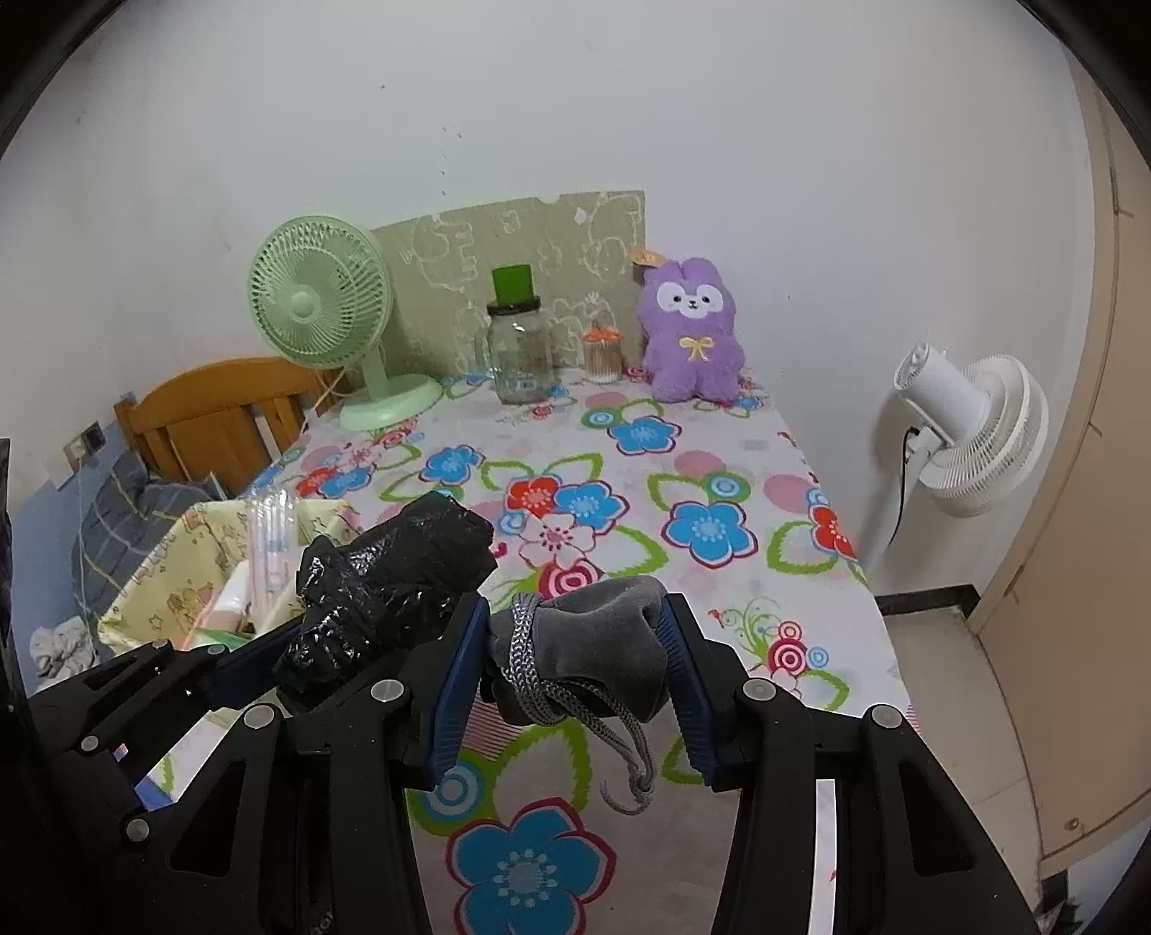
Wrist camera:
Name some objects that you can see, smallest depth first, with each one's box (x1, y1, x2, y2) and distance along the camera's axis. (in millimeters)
black plastic bag: [275, 492, 496, 710], 138 mm
green desk fan: [248, 216, 442, 431], 438 mm
purple plush toy: [637, 258, 745, 402], 536 mm
glass jar: [486, 298, 555, 404], 563 mm
green patterned board: [373, 191, 645, 377], 596 mm

